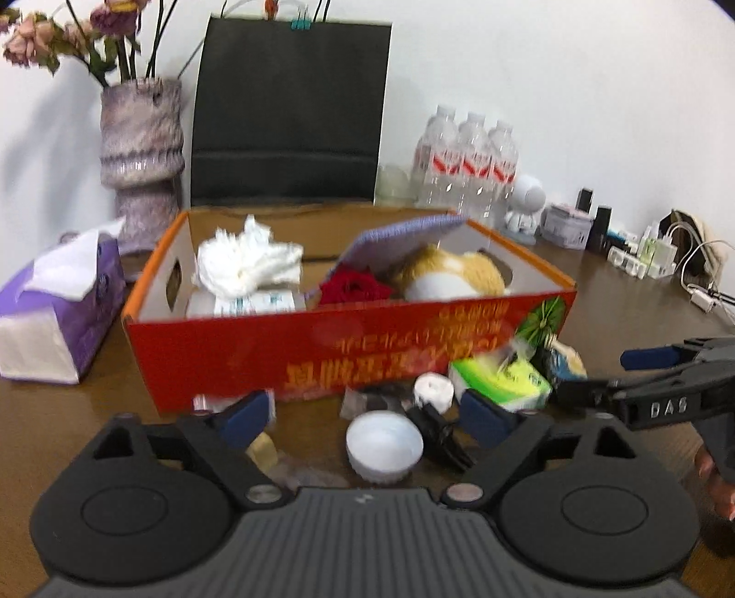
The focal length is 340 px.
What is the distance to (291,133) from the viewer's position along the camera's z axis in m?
0.40

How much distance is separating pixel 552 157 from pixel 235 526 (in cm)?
82.1

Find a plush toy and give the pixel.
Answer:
(453, 276)

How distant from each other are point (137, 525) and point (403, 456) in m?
0.14

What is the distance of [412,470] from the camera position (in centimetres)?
17.6

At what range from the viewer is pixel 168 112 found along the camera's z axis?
35.1 centimetres

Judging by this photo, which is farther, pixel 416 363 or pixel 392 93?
pixel 392 93

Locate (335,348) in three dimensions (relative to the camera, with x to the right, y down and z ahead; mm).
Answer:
(-17, 22, 197)

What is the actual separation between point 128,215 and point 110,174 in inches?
2.72

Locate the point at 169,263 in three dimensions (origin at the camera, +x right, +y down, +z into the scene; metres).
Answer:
(-0.160, -0.037, 0.246)

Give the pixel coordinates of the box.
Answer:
[349,354]

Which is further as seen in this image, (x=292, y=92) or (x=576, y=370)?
(x=292, y=92)

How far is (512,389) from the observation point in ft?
0.70

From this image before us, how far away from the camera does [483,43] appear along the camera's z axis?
0.47 m

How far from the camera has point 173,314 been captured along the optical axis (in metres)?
0.24

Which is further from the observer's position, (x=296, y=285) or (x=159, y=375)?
(x=296, y=285)

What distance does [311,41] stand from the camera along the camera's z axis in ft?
1.15

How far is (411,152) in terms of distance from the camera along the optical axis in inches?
22.32

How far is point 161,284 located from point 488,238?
0.33m
